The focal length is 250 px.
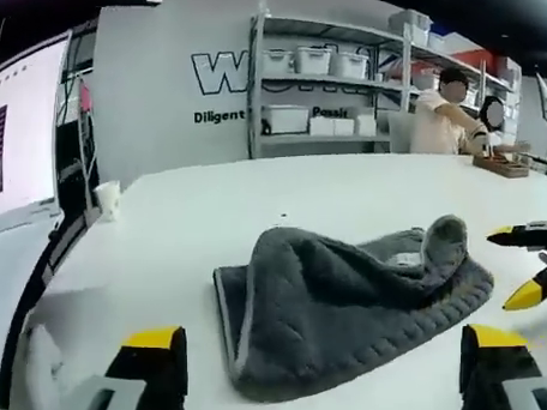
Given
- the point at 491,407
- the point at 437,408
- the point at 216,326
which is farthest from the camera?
the point at 216,326

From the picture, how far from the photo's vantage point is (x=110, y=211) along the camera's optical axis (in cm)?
42.5

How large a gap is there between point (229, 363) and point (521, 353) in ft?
0.660

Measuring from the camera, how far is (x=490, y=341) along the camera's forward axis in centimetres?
5.9

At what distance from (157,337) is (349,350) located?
0.162 metres

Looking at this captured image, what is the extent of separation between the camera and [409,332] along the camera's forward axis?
0.641 feet

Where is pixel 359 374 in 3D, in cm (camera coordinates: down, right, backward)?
(14.2, 6.6, -16.9)

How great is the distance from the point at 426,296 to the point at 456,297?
0.049 metres

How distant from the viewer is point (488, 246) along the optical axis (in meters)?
0.380

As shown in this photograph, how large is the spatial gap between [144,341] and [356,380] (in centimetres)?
17.3

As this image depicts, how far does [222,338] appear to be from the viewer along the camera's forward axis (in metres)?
0.211

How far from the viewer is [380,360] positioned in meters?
0.176

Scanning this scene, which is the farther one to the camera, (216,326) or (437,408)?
(216,326)

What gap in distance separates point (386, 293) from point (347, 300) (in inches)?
1.69

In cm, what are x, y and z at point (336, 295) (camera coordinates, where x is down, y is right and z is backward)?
(8.5, 5.7, -22.1)

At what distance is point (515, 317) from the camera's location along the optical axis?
0.195 m

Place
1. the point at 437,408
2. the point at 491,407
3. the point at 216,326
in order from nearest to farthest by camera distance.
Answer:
the point at 491,407 < the point at 437,408 < the point at 216,326

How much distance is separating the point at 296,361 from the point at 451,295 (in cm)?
19.9

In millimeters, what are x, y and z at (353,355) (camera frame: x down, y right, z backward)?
(126, 62, -177)

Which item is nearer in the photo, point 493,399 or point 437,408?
point 493,399

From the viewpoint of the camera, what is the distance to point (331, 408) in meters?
0.143

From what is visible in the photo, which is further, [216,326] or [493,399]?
[216,326]

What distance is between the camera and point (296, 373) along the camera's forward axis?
16.0 centimetres
